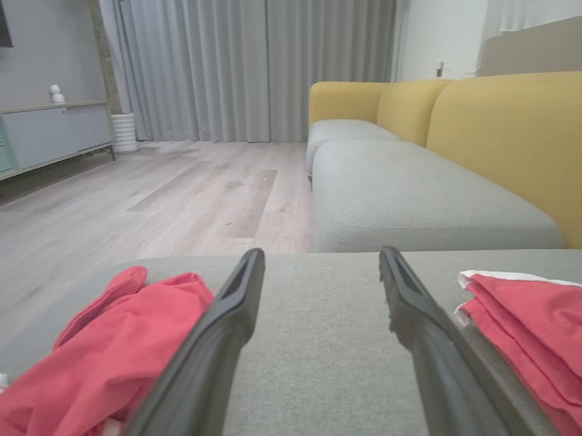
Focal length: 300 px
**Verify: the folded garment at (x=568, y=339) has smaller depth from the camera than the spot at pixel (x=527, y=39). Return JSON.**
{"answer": true}

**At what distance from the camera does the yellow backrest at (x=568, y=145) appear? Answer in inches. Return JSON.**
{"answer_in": 25.9}

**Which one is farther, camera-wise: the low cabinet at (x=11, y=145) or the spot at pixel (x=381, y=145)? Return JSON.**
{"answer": "low cabinet at (x=11, y=145)"}

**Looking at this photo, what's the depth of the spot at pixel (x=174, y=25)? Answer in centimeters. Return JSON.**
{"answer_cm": 335.1}

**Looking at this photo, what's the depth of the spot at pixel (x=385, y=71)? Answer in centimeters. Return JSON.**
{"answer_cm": 343.5}

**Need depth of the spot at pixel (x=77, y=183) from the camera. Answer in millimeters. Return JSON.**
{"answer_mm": 2175}

